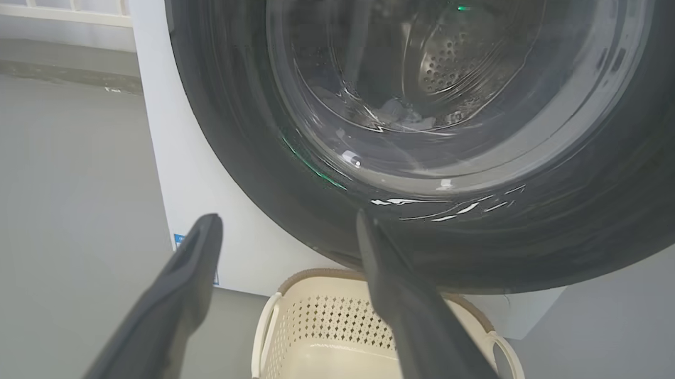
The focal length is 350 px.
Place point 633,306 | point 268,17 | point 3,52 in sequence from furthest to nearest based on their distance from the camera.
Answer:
point 3,52
point 633,306
point 268,17

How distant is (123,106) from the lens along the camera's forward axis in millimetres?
1058

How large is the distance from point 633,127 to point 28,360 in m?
0.802

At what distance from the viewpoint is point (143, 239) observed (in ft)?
2.200

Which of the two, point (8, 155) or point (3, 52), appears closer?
point (8, 155)

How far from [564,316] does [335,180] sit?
1.868 feet

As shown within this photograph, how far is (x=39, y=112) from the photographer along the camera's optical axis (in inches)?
38.87

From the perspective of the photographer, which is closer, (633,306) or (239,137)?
(239,137)

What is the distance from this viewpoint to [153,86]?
38.3 cm

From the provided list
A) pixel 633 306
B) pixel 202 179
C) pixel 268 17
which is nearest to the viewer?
pixel 268 17

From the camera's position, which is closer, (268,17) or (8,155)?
(268,17)

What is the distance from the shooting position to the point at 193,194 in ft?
1.544

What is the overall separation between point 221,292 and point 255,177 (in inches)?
11.56

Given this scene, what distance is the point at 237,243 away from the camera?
1.701ft

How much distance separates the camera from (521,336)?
608 mm

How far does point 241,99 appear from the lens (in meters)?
0.365

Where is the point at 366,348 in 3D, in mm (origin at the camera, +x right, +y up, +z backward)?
(47, -260, -572)

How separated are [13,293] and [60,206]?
233 millimetres

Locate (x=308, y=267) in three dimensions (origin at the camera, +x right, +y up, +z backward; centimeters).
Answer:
(-4.4, -12.0, -53.4)

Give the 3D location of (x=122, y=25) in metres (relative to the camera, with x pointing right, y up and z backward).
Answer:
(-0.722, 0.555, -1.076)

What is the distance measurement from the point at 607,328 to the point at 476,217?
48.9 centimetres

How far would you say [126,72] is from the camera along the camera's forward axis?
105.7cm

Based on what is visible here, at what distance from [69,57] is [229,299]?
1105mm
